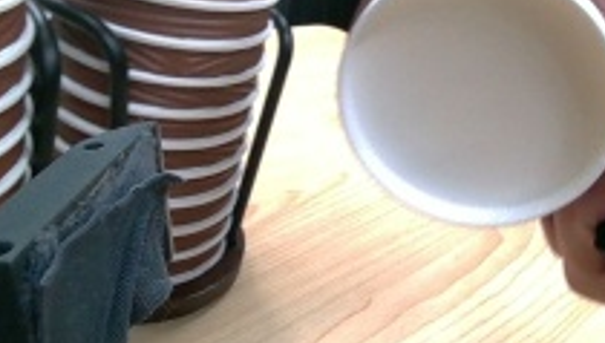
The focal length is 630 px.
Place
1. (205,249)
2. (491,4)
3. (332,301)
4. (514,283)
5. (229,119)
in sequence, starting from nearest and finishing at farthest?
(491,4)
(229,119)
(205,249)
(332,301)
(514,283)

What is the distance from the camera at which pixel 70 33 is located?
232 mm

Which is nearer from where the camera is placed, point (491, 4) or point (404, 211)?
point (491, 4)

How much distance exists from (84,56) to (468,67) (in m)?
0.155

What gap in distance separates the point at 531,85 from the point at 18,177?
0.162m

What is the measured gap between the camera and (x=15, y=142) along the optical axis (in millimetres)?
202

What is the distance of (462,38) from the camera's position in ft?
0.411

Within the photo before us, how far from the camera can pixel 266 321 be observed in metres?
0.297

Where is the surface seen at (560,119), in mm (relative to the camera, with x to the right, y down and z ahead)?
(54, -11, 125)

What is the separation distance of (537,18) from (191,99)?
152 mm

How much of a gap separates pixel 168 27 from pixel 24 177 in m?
0.069

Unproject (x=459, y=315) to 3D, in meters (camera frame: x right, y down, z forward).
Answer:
(0.083, 0.076, 0.326)

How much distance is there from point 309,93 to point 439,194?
16.08 inches

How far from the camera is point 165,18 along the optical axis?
8.80 inches

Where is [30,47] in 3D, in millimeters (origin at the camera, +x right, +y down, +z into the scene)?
(-83, -39, 201)

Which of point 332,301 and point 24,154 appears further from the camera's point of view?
point 332,301

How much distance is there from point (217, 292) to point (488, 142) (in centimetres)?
19.5

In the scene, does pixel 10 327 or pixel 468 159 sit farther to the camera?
pixel 468 159

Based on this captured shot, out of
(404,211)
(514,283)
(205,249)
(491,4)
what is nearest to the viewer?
(491,4)

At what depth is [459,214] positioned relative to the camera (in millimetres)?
143

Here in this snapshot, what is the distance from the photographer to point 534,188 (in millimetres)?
132

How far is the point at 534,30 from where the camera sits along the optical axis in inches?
4.71

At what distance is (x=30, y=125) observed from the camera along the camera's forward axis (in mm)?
212
